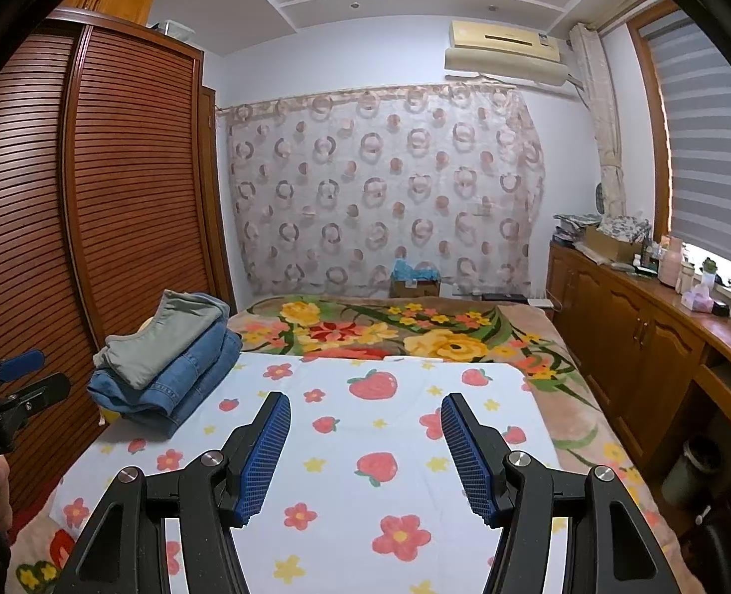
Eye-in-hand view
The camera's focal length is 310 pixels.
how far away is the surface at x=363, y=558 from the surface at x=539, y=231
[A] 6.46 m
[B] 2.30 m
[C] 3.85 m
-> B
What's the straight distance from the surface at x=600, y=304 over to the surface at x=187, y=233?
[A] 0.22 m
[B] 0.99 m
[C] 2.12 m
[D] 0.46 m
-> C
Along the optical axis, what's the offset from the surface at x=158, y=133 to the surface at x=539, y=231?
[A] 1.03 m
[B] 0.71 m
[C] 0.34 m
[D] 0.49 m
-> A
